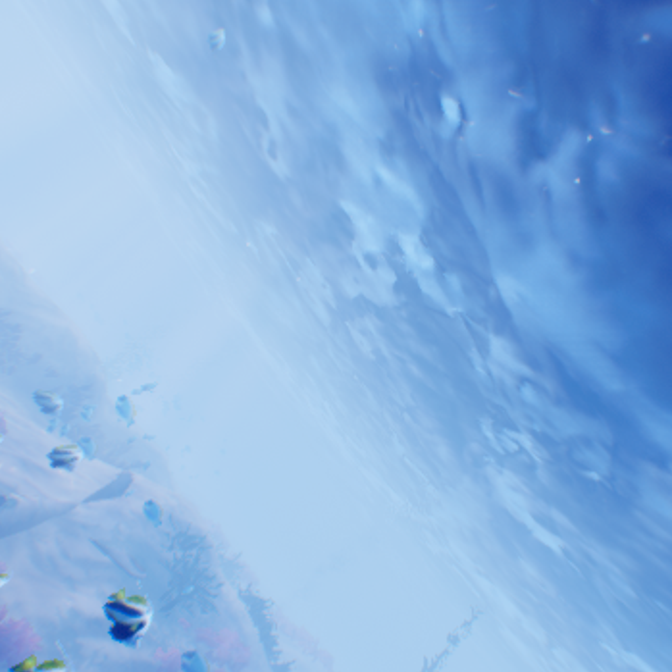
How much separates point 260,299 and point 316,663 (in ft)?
81.4

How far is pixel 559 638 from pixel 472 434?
49.6ft

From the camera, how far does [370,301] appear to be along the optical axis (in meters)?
23.3

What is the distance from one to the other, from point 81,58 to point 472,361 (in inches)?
1757

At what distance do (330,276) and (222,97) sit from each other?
7822mm

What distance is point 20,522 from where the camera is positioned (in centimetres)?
1475

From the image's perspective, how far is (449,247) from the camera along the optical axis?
15.1 meters

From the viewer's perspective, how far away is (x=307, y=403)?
200 feet

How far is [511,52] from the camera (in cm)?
954

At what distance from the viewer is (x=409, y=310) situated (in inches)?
797

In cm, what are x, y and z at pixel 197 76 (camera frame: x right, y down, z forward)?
(-525, -1008, 2539)

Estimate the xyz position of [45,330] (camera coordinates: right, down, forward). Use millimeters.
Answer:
(-10999, -112, 24898)

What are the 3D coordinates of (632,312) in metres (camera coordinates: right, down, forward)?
(5.26, -0.38, 10.44)

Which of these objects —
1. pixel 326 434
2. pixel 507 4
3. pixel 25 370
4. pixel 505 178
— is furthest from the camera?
pixel 326 434

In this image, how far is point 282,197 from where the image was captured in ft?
82.8

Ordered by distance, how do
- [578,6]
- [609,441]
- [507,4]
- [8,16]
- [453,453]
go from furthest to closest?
[8,16] > [453,453] > [609,441] > [507,4] > [578,6]

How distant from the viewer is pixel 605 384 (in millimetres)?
12484

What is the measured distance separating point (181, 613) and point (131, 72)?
29.8 m

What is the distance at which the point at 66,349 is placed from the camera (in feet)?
82.6

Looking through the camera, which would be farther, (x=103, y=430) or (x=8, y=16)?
(x=8, y=16)

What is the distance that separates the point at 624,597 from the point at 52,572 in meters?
16.6

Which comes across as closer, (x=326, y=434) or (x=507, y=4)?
(x=507, y=4)

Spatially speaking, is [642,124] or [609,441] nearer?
[642,124]
